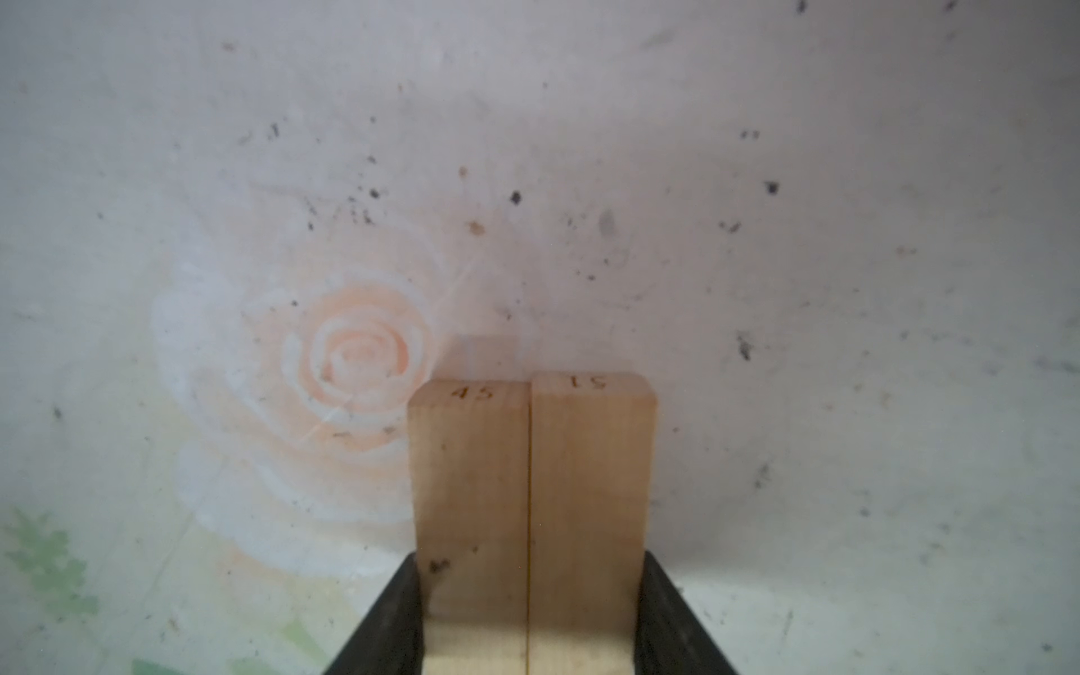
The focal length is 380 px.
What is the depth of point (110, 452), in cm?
9.7
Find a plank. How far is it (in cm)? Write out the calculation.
Pixel: (594, 411)
Edges: (529, 523), (645, 525)
Apparent size = √((645 − 529)² + (525 − 523)²) = 116 px
Actual size ≈ 2.4 cm
Distance = focal length × actual size ÷ apparent size = 380 × 2.4 ÷ 116 = 7.9 cm
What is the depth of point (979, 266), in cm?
7.8
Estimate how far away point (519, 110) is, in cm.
7.4
